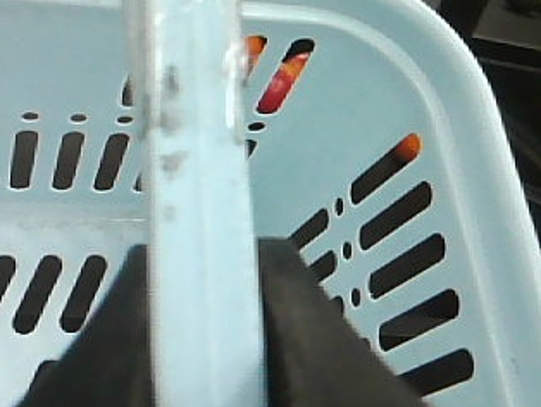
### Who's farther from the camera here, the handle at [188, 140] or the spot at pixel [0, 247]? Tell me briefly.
I think the spot at pixel [0, 247].

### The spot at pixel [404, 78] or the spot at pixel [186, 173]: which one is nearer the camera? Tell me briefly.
the spot at pixel [186, 173]

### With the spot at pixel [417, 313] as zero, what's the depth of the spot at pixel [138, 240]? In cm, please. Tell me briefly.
About 7.4 centimeters further away.

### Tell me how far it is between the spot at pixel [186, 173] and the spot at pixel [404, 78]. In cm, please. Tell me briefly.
Roughly 17.6 centimeters in a straight line.

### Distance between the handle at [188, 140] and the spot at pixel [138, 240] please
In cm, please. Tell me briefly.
Close to 26.1 centimeters.

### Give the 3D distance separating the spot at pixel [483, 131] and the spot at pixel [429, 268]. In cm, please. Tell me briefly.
Around 4.7 centimeters.

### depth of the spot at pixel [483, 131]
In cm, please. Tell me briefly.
About 24.7 centimeters.

